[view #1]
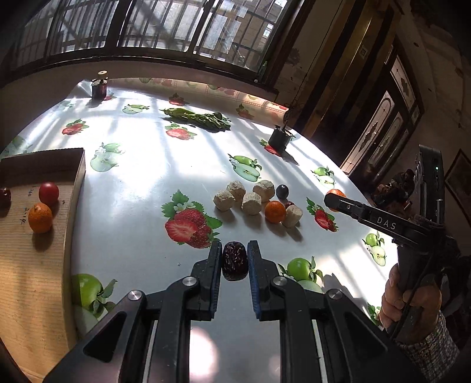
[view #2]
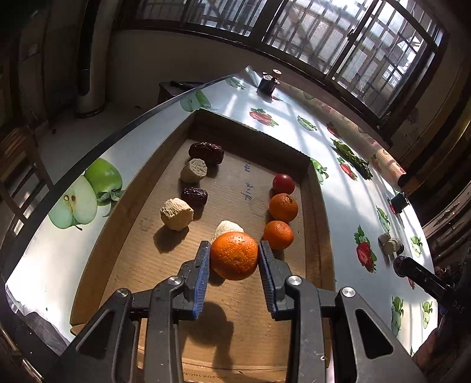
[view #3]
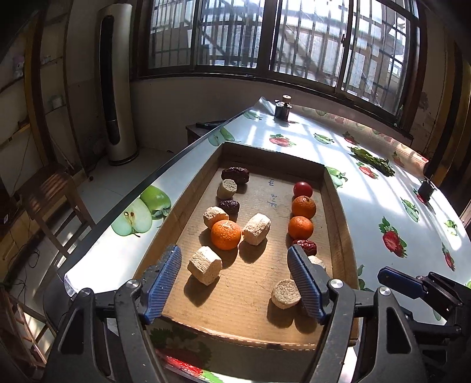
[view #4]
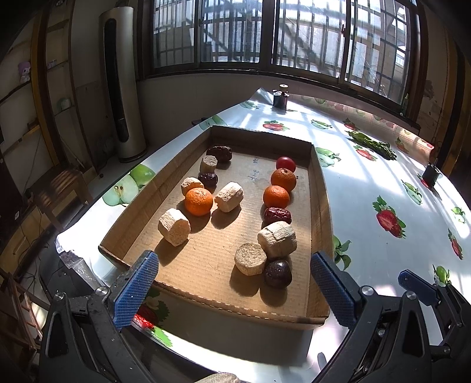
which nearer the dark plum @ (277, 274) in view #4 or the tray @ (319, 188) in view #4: The dark plum
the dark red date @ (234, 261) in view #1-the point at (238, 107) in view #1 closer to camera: The dark red date @ (234, 261) in view #1
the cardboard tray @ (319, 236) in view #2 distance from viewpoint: 19.8 cm
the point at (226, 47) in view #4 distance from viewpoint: 115.9 cm
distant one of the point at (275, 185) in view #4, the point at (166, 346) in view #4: The point at (275, 185) in view #4
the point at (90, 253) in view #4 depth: 15.0 cm
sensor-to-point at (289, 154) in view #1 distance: 52.9 cm
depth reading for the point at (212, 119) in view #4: 40.7 cm
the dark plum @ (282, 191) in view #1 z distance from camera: 32.4 cm
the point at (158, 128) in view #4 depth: 175.5 cm
